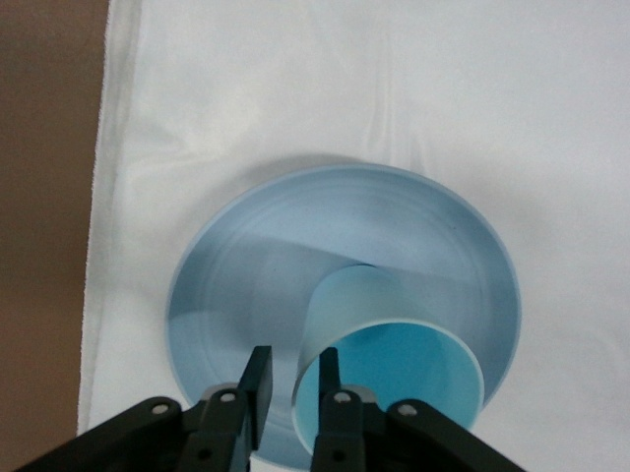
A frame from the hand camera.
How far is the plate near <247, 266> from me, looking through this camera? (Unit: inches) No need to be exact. 8 in
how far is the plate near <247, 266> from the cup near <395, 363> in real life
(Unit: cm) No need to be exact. 10 cm
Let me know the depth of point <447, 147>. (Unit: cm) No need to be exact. 20 cm
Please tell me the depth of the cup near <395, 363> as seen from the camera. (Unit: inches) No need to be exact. 8 in
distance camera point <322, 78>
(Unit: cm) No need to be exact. 19 cm
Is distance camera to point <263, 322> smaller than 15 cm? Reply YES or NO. NO
